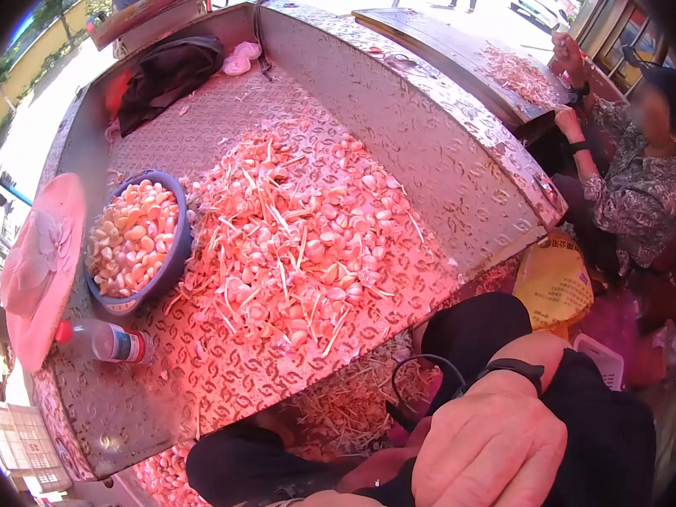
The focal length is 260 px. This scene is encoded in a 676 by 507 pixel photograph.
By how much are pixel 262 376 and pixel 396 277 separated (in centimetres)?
28.6

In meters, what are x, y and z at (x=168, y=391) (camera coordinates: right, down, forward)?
(-0.323, 0.258, 0.364)

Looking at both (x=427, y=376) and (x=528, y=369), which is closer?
(x=528, y=369)

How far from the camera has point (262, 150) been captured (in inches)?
20.81

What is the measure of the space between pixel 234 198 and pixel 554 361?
0.520 m

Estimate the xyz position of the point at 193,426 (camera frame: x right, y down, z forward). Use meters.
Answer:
(-0.264, 0.310, 0.341)

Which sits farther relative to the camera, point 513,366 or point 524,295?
point 524,295

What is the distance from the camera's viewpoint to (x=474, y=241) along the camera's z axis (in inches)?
15.12

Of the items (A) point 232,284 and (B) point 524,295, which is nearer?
(A) point 232,284

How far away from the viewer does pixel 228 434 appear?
0.452 metres

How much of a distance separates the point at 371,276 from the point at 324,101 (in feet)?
1.544

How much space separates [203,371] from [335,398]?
379 millimetres

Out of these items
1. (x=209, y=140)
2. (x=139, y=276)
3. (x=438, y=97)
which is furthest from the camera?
(x=209, y=140)

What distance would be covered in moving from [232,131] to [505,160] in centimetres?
61.0

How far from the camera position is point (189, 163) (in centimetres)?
54.8

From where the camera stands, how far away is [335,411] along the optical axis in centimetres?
62.5

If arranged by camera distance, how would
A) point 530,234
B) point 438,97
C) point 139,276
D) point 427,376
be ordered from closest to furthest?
point 530,234
point 438,97
point 139,276
point 427,376

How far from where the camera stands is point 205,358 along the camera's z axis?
390 mm

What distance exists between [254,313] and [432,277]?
0.313 metres

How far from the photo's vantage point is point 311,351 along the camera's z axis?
1.307 feet

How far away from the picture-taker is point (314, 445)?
62.3 centimetres

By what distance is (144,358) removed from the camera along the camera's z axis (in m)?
0.364

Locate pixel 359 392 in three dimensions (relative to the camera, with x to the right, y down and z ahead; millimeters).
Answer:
(55, 367, 616)
